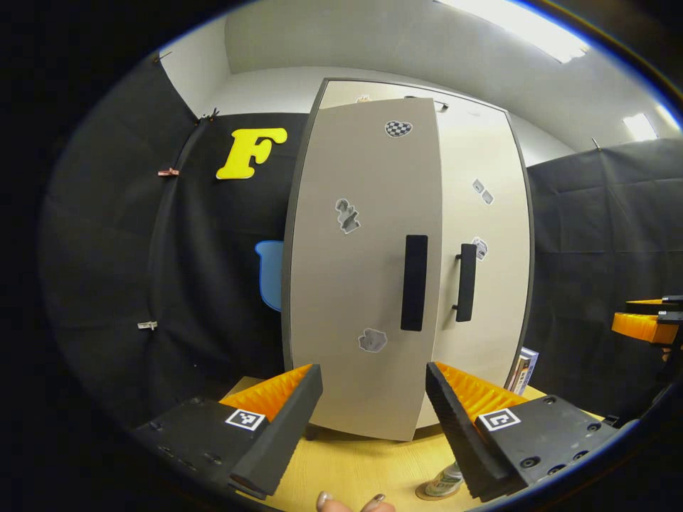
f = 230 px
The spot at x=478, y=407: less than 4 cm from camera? no
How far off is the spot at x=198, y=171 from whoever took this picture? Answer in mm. around 837 mm
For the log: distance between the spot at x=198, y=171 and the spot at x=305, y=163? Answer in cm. around 76.1 cm
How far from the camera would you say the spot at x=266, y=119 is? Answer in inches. around 36.6 in
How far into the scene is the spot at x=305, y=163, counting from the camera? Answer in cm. around 42.5 cm
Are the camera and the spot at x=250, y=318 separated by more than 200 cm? no
